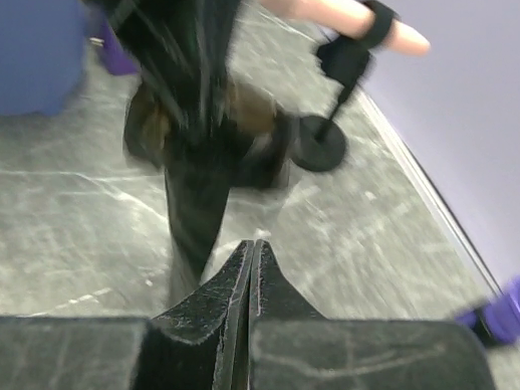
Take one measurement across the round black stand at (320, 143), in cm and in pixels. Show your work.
Real span ~ 8.6 cm
Opposite edges: (314, 172), (327, 117)
Span in the image = sqrt((327 - 314)**2 + (172 - 117)**2) = 57 px
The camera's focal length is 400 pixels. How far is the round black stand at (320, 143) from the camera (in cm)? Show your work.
Depth = focal length * real span / span in the image = 400 * 8.6 / 57 = 60.4 cm
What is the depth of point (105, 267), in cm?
47.3
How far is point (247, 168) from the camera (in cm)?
22.5
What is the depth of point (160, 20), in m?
0.216
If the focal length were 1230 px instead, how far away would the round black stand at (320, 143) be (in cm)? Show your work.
Depth = focal length * real span / span in the image = 1230 * 8.6 / 57 = 185.6 cm
